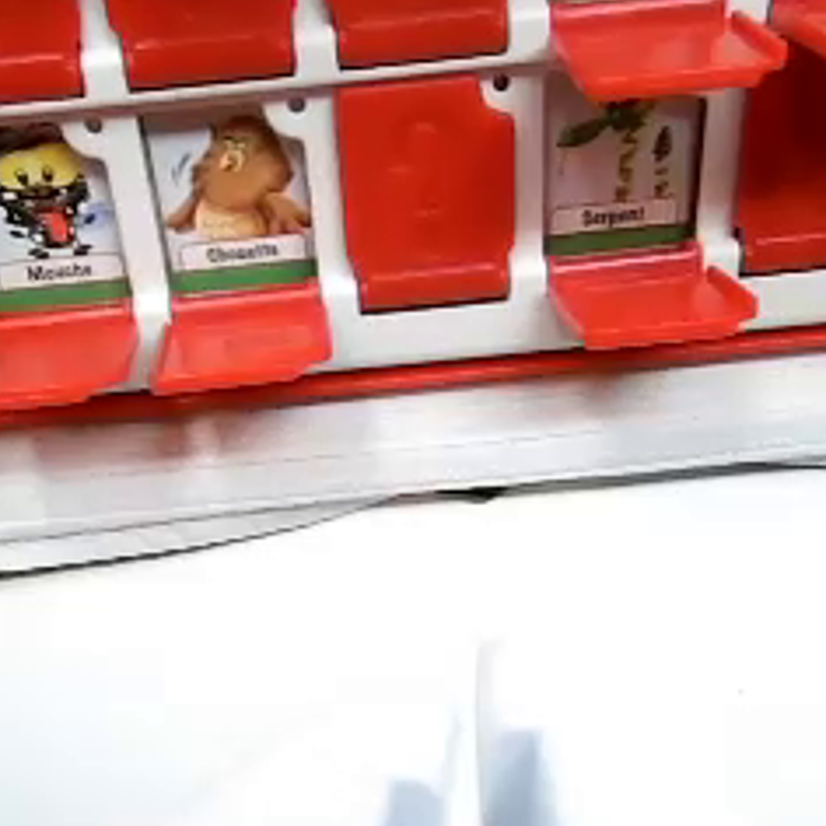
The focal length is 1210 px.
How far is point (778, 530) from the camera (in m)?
0.226
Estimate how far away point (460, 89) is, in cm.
18.6
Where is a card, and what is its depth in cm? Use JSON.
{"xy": [229, 173], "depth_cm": 19.7}
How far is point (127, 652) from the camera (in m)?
0.228
